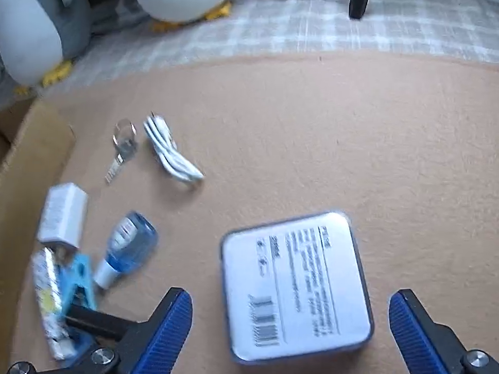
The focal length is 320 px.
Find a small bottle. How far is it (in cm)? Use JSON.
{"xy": [132, 242], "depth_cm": 18.3}
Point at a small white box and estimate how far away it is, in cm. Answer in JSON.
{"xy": [294, 284], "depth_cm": 14.6}
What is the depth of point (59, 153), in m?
0.241
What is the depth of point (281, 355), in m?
0.133
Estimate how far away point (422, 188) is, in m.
0.184
